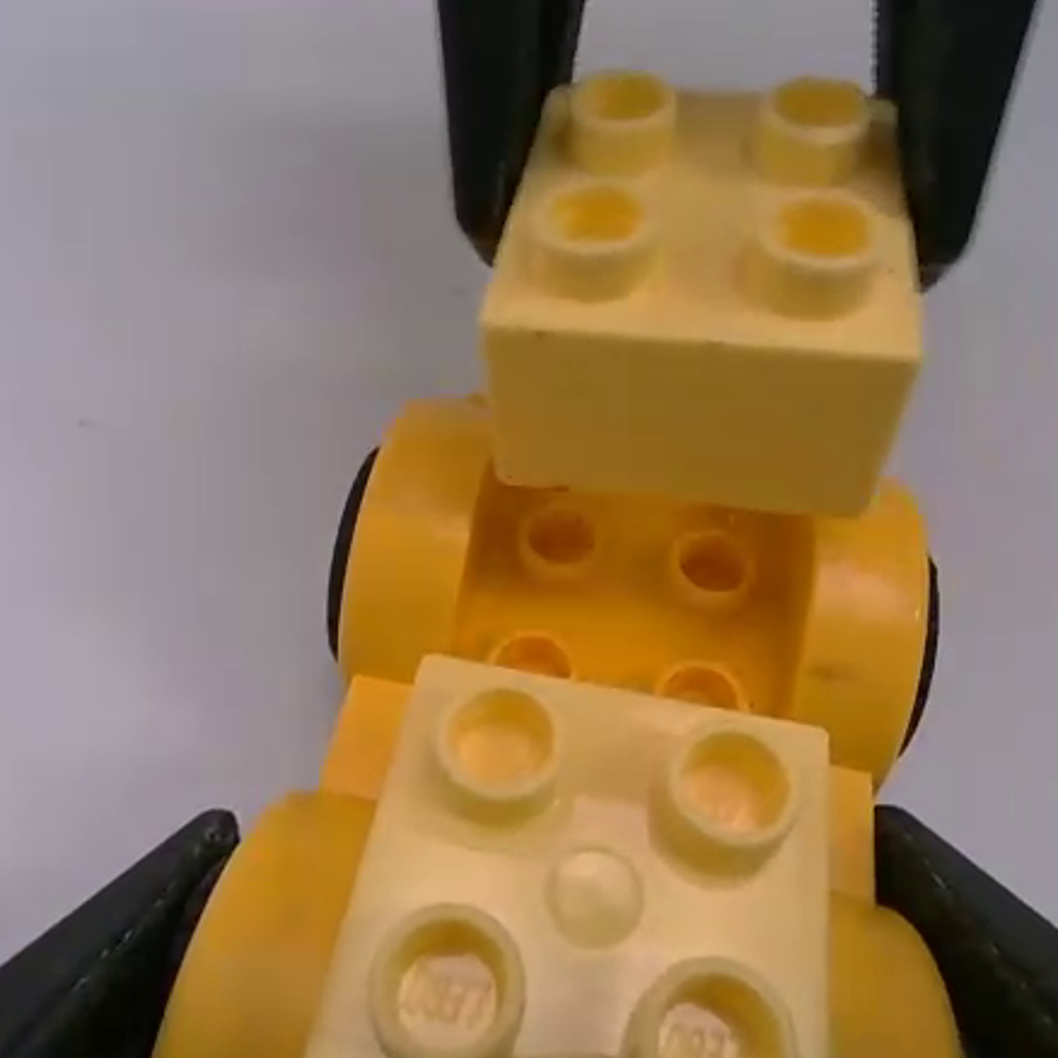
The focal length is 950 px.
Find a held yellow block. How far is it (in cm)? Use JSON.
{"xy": [694, 409], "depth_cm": 7.3}
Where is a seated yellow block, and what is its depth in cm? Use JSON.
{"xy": [590, 885], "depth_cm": 6.3}
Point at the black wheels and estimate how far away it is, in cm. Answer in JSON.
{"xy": [928, 670], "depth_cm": 9.6}
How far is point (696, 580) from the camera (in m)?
0.100
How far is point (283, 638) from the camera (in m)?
0.121
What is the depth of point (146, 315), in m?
0.159
